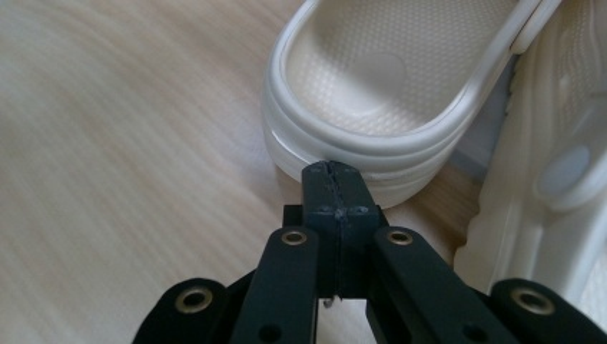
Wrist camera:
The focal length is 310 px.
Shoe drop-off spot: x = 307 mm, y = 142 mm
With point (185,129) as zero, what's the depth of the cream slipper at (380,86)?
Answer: -1.0 inches
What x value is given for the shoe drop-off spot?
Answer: The x value given for the shoe drop-off spot is 307 mm.
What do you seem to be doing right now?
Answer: I seem to be gripping or about to grip a pale clog by its heel end.
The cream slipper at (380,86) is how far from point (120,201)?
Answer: 5.6 inches
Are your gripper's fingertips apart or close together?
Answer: The fingertips are close together, nearly or fully touching.
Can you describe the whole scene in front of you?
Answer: A pair of off-white clogs sits on a light surface with a wood-grain look, one near the top centre and the other along the right side, partly out of view. My dark gripper reaches in from the bottom, with its tips at the rounded end of the nearer clog.
